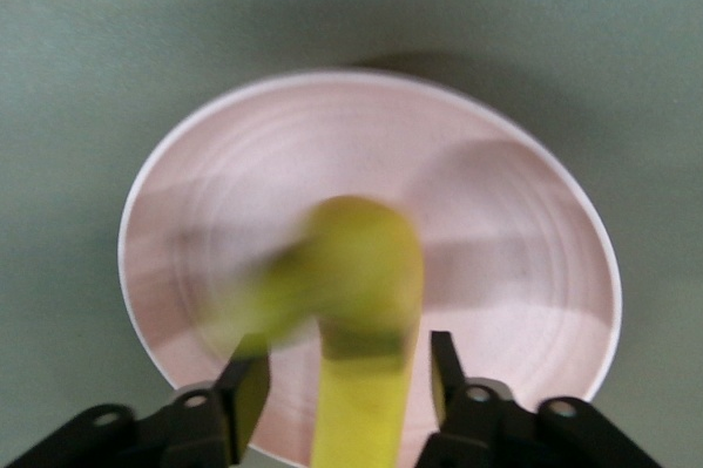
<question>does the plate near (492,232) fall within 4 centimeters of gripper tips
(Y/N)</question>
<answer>N.</answer>
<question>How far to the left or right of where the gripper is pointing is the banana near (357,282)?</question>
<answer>Right: 0.4 centimeters.</answer>
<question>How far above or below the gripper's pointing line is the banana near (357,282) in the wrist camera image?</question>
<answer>Up: 3.3 centimeters.</answer>
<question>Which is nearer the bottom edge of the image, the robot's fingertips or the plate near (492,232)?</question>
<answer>The robot's fingertips.</answer>
